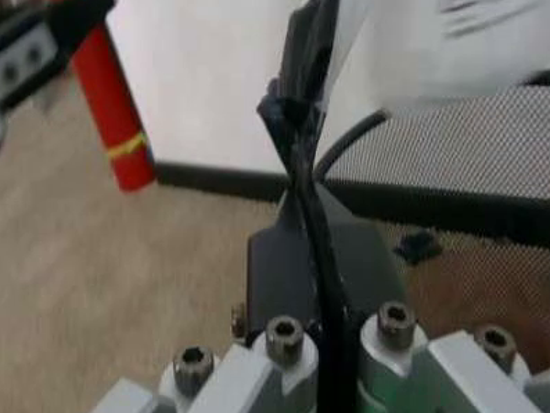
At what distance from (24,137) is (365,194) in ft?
5.03

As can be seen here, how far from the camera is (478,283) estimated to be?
16.19 inches

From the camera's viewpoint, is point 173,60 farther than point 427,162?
Yes

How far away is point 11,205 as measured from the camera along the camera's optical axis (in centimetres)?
126.7

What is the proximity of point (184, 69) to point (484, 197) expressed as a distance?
540 mm

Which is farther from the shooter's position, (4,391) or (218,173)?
(218,173)

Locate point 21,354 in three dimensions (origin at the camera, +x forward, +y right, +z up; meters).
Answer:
(0.761, -0.443, -0.192)

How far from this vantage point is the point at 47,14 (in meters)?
0.17

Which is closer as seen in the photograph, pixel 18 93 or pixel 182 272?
pixel 18 93

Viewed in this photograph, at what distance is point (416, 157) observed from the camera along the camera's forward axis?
63.5cm

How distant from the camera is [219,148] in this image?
34.73 inches

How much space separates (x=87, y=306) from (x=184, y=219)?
0.741 ft

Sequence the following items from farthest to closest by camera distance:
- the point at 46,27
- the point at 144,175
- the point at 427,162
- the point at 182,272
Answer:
the point at 144,175 > the point at 182,272 > the point at 427,162 > the point at 46,27

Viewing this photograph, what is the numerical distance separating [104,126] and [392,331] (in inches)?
41.48

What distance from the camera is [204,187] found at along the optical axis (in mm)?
959

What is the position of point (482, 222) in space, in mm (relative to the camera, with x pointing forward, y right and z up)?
(610, 277, -16)

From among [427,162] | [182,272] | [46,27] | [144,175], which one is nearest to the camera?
[46,27]

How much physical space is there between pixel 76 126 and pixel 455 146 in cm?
141.8

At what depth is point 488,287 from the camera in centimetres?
40.5

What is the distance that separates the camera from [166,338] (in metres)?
0.68

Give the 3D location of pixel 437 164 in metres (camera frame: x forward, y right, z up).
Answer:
(0.623, 0.220, 0.044)

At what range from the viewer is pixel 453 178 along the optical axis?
2.020 ft

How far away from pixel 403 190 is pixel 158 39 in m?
0.50
